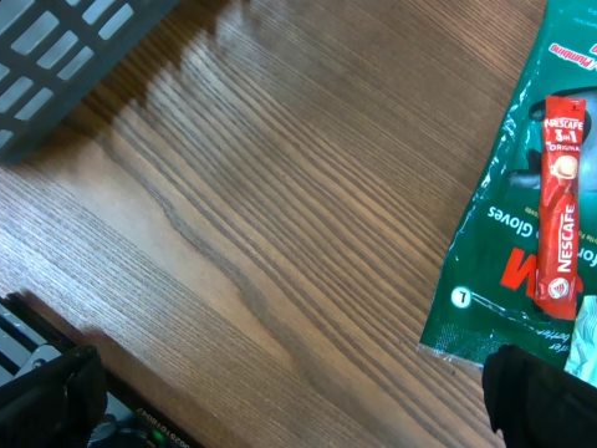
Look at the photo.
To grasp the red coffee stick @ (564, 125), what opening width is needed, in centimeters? 2.4 centimeters
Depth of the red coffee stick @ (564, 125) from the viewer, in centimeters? 28.2 centimeters
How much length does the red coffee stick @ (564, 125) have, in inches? 6.0 inches
